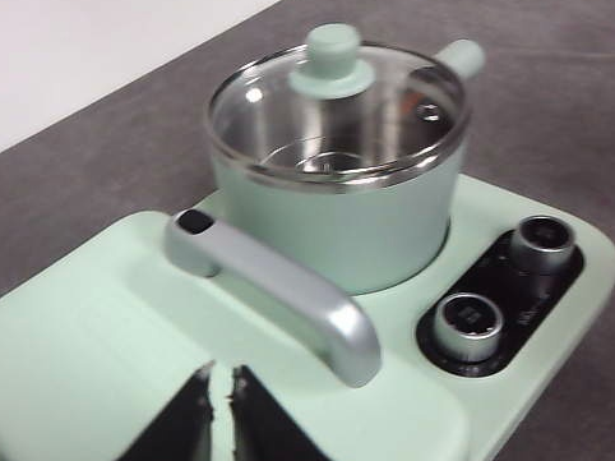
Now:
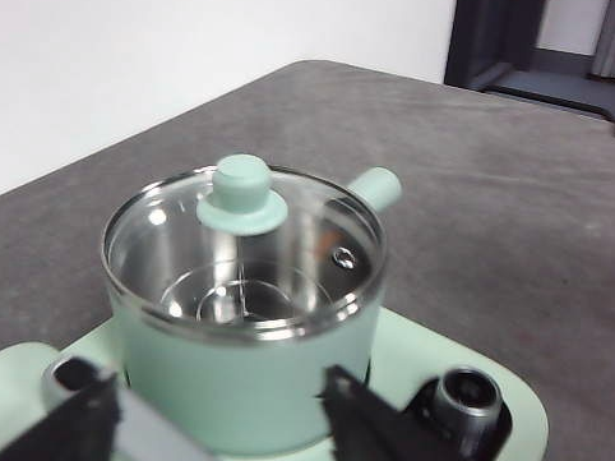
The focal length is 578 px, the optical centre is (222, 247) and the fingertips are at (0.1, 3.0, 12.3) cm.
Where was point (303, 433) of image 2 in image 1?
[391, 271]
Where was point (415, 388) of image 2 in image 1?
[492, 239]
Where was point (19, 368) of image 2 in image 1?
[142, 228]
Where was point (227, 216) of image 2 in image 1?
[320, 83]
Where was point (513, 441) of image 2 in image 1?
[584, 277]
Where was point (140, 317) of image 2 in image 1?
[246, 175]
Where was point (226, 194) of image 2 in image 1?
[319, 62]
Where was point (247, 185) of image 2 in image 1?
[339, 50]
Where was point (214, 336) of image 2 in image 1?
[312, 185]
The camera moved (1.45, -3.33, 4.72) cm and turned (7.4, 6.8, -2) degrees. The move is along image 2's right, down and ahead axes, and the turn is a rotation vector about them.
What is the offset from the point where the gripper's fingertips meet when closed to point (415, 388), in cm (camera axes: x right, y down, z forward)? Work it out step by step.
In image 1: (492, 239)
Lens distortion: small
Corrected for the turn = (492, 239) rotated by (-7.4, -6.8, 2) degrees = (413, 321)
Disparity in y = 321 - 388 = -67 px
Pixels from centre = 321 - 247 = 74 px
Depth = (focal length * move down - pixels from centre * move ahead) / disparity = (578 * (-3.33) - 74 * 4.72) / (-67) = (-1924.74 - 349.28) / (-67) = -2274.02 / (-67) = 33.9 cm
Right of the camera = (x - centre x) * depth / focal length = (415 - 222) * 33.9 / 578 = 11.3 cm
Down from the camera = (y - centre y) * depth / focal length = (388 - 247) * 33.9 / 578 = 8.3 cm
Offset = (right, down, depth) - fingertips = (11.3, 8.3, 33.9) - (0.1, 3.0, 12.3) = (11.2, 5.3, 21.6) cm
Between the fingers? no
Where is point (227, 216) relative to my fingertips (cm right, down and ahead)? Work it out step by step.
In image 1: (320, 83)
Lens distortion: small
Corrected for the turn = (320, 83) rotated by (-7.4, -6.8, 2) degrees = (253, 165)
Disparity in y = 165 - 216 = -51 px
Pixels from centre = 165 - 247 = -82 px
Depth = (focal length * move down - pixels from centre * move ahead) / disparity = (578 * (-3.33) - (-82) * 4.72) / (-51) = (-1924.74 - (-387.04)) / (-51) = -1537.7 / (-51) = 30.2 cm
Right of the camera = (x - centre x) * depth / focal length = (227 - 222) * 30.2 / 578 = 0.3 cm
Down from the camera = (y - centre y) * depth / focal length = (216 - 247) * 30.2 / 578 = -1.6 cm
Offset = (right, down, depth) - fingertips = (0.3, -1.6, 30.2) - (0.1, 3.0, 12.3) = (0.2, -4.6, 17.9) cm
Between the fingers? no
